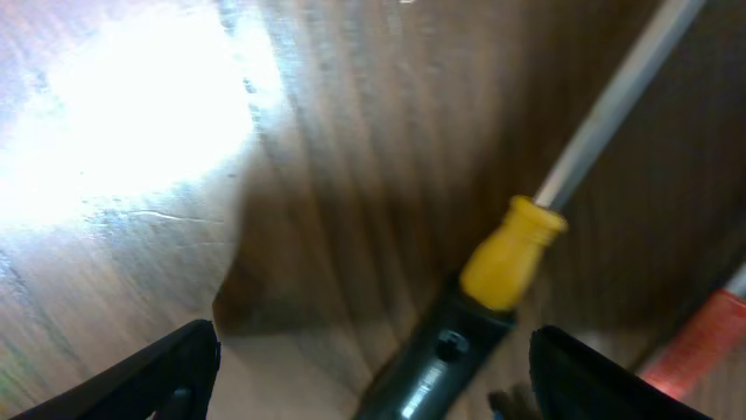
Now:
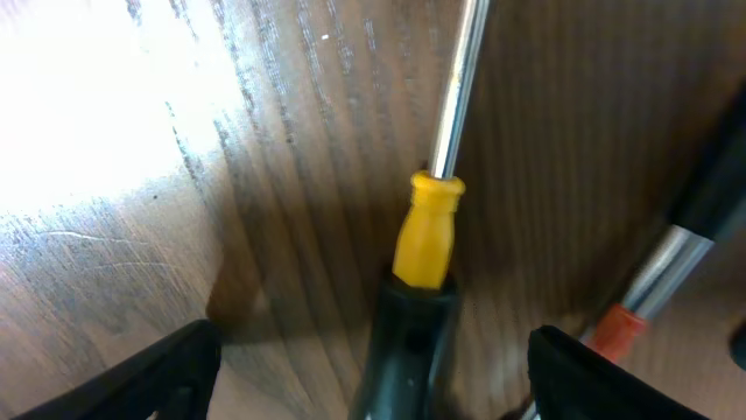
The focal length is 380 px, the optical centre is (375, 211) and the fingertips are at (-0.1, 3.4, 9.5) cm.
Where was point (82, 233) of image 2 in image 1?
[164, 214]
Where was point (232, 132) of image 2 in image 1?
[308, 106]
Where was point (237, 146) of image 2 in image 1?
[313, 121]
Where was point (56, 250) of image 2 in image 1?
[141, 230]
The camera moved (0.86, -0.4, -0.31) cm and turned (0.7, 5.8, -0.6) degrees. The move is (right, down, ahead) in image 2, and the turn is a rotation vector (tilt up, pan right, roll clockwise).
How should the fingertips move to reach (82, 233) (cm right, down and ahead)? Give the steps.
In image 1: (164, 214)
Lens distortion: small
With the camera's turn undone = (164, 214) rotated by (-0.7, -5.8, 0.6) degrees = (110, 216)
Parallax in x = 110 - 82 = 28 px
Pixels from centre = 110 - 375 = -265 px
Depth = (focal length × move right - pixels from centre × move ahead) / parallax = (380 × 0.86 - (-265) × (-0.31)) / 28 = (326.8 - 82.15) / 28 = 244.65 / 28 = 8.7 cm
Right of the camera ≈ -6.9 cm
Down from the camera ≈ 0.5 cm
From the fingertips = (right, down, depth) - fingertips = (-6.9, 0.5, 8.7) - (-0.1, 3.4, 9.5) = (-6.8, -2.9, -0.8) cm
Would closing now pinch that exact spot? no
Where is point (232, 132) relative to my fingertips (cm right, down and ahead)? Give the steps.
In image 1: (308, 106)
Lens distortion: small
With the camera's turn undone = (308, 106) rotated by (-0.7, -5.8, 0.6) degrees = (269, 108)
Parallax in x = 269 - 232 = 37 px
Pixels from centre = 269 - 375 = -106 px
Depth = (focal length × move right - pixels from centre × move ahead) / parallax = (380 × 0.86 - (-106) × (-0.31)) / 37 = (326.8 - 32.86) / 37 = 293.94 / 37 = 7.9 cm
Right of the camera = (x - centre x) × depth / focal length = (232 - 375) × 7.9 / 380 = -3.0 cm
Down from the camera = (y - centre y) × depth / focal length = (132 - 211) × 7.9 / 380 = -1.6 cm
From the fingertips = (right, down, depth) - fingertips = (-3.0, -1.6, 7.9) - (-0.1, 3.4, 9.5) = (-2.9, -5.0, -1.6) cm
Would closing now pinch that exact spot? no
